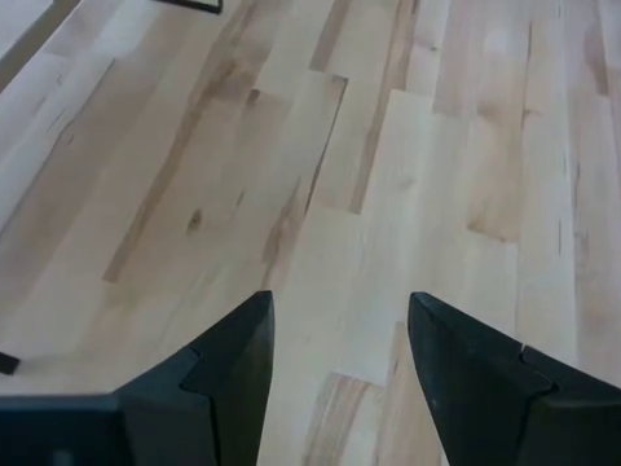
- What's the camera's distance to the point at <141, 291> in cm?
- Roughly 31.0 cm
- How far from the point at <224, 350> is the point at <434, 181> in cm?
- Roughly 33.0 cm
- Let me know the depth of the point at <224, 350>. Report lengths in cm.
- Roughly 7.2 cm
